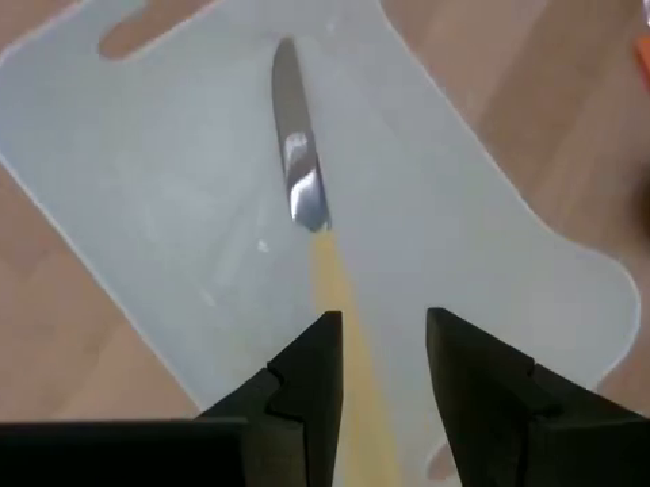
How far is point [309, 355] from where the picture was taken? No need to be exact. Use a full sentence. The distance from the camera to point [309, 355] comes out to 8 centimeters.
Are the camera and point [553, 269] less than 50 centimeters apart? yes
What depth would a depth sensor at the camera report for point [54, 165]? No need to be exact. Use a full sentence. From the viewpoint of this photo, point [54, 165] is 21 centimeters away.
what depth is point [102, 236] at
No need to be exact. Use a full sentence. In this image, the depth of point [102, 236] is roughly 21 centimeters.
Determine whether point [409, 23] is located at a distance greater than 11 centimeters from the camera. yes
